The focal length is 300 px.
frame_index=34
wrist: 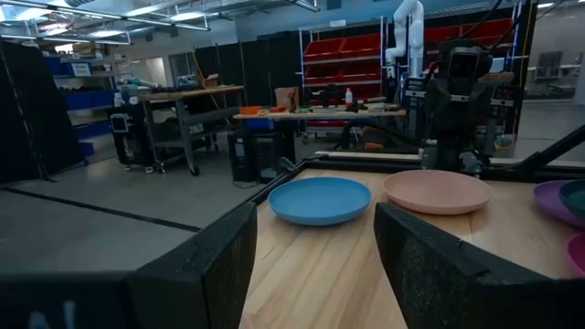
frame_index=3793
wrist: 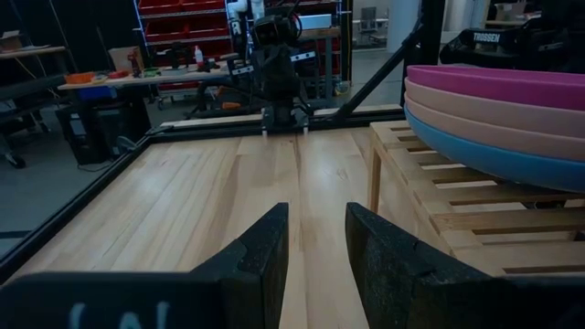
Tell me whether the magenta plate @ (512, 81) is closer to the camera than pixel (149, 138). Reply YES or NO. YES.
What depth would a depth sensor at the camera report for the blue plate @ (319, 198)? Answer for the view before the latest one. Approx. 0.62 m.
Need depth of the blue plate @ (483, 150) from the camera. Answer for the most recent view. Approx. 0.17 m.
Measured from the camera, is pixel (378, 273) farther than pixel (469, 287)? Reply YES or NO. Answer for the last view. YES.
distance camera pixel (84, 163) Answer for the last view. Approx. 3.01 m.
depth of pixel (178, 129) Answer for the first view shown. Approx. 3.96 m.
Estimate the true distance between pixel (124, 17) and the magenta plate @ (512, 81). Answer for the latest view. Approx. 4.68 m.
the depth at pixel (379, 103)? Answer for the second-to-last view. Approx. 3.19 m.
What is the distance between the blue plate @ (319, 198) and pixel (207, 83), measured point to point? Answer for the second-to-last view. Approx. 3.96 m.
